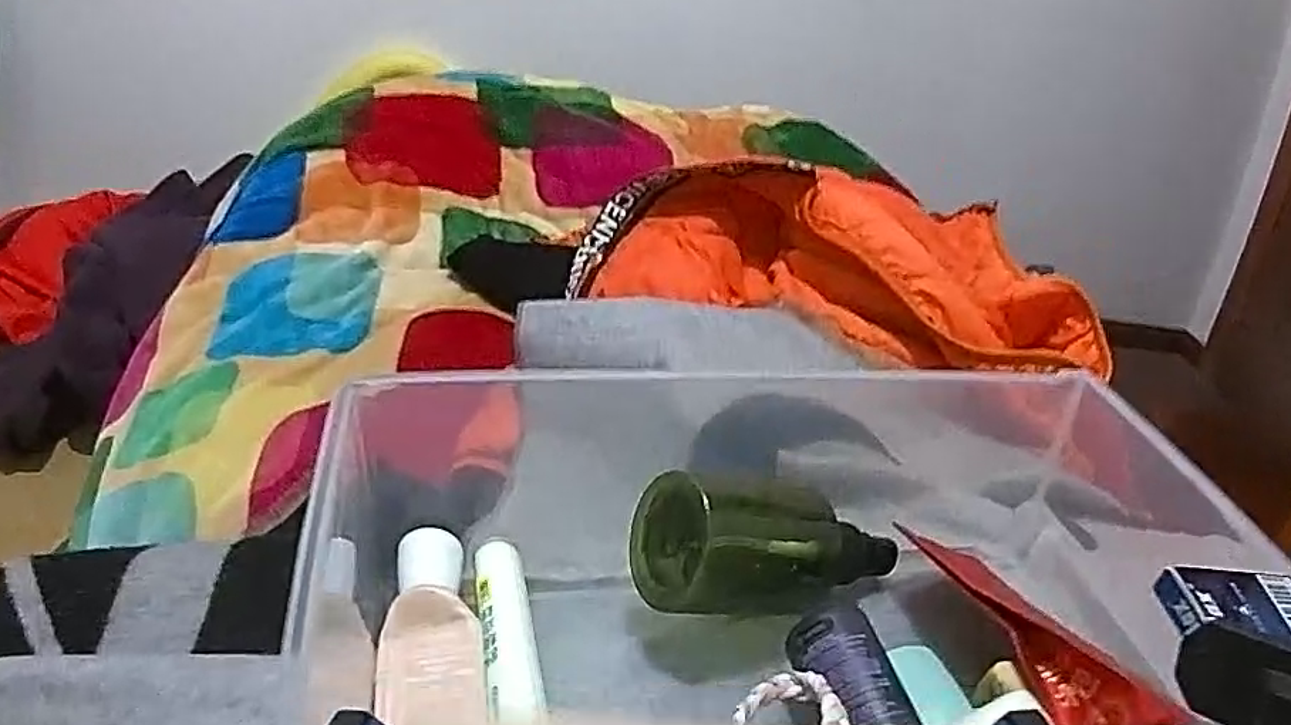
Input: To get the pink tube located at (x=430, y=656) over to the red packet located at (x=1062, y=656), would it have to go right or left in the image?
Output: right
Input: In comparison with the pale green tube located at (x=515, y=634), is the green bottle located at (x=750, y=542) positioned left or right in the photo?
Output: right
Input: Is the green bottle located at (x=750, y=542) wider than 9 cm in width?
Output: No
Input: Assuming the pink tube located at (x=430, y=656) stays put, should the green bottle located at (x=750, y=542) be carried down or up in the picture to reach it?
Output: down
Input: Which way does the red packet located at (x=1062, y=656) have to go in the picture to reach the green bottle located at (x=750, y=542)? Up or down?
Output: up
